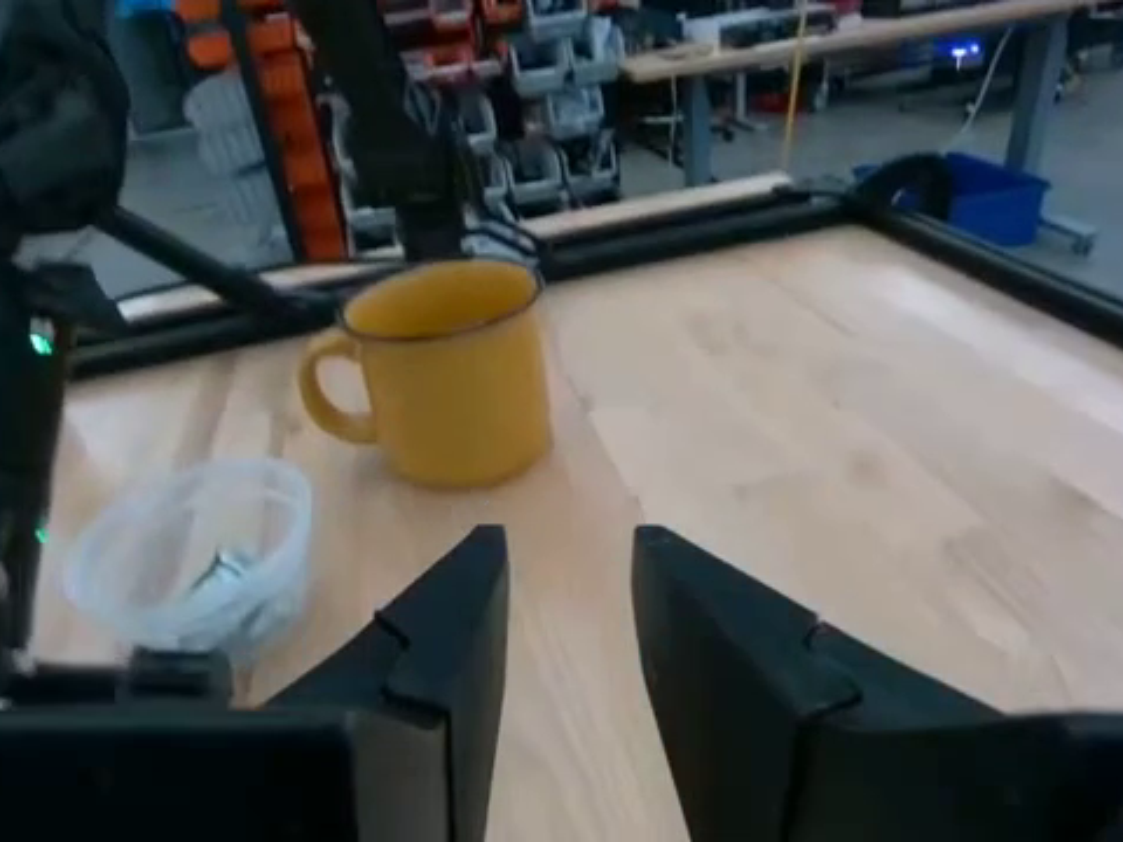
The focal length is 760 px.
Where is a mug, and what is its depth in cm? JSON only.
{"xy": [466, 431], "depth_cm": 38.7}
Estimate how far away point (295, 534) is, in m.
0.306
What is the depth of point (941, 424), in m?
0.393
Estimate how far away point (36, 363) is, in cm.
22.0
